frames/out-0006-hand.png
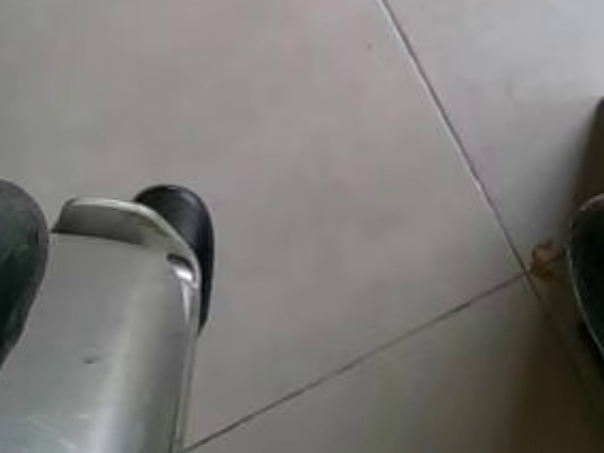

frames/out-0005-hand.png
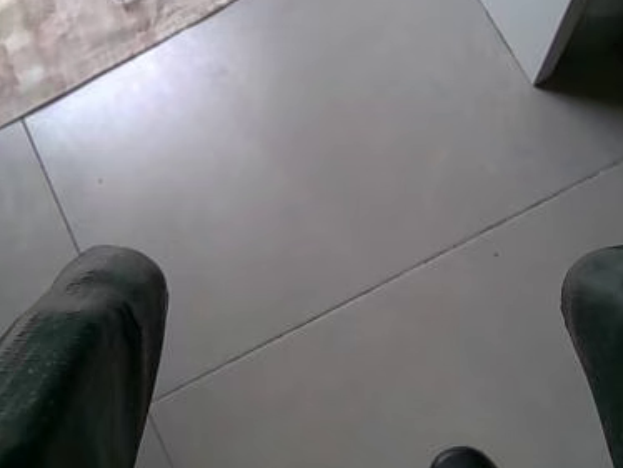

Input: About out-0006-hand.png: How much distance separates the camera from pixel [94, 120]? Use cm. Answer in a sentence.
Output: Along the camera's viewing axis, pixel [94, 120] is 60 cm out.
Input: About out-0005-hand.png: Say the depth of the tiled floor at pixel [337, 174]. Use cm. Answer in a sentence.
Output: The range from the camera to the tiled floor at pixel [337, 174] is 69 cm.
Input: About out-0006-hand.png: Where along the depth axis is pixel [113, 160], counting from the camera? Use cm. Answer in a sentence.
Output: The distance between the camera and pixel [113, 160] comes out to 61 cm.
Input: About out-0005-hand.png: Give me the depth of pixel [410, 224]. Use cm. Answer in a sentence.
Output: The distance between the lens and pixel [410, 224] is 68 cm.
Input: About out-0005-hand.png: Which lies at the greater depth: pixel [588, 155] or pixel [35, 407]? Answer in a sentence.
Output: Ranking pixel [588, 155] and pixel [35, 407] by depth, the farther comes out as pixel [588, 155].
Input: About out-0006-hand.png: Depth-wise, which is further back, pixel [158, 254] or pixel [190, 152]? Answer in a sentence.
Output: Between pixel [158, 254] and pixel [190, 152], the more distant from the lens is pixel [190, 152].
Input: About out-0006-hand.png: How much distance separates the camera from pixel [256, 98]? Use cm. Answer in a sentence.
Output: Measured from the camera, pixel [256, 98] is 61 cm away.
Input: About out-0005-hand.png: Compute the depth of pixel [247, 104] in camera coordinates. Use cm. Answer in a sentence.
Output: Pixel [247, 104] sits 72 cm from the camera.
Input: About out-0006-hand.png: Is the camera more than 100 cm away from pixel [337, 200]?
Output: no
